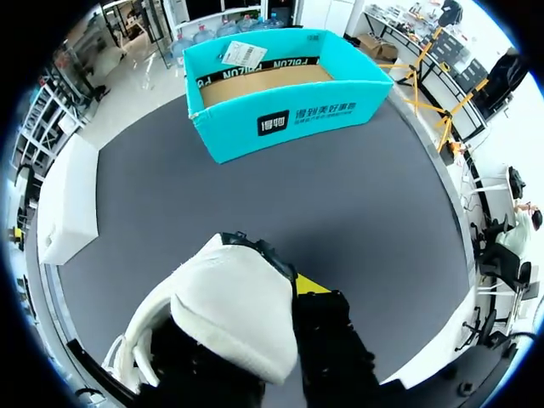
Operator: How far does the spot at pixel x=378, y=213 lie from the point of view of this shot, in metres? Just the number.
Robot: 0.353
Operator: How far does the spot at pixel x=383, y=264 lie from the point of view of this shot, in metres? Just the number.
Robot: 0.329
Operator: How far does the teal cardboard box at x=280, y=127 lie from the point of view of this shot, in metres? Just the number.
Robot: 0.311
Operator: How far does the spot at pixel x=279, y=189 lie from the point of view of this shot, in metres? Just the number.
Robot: 0.346
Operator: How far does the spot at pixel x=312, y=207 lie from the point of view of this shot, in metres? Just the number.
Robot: 0.343
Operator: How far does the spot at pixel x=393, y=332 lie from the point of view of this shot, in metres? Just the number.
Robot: 0.293
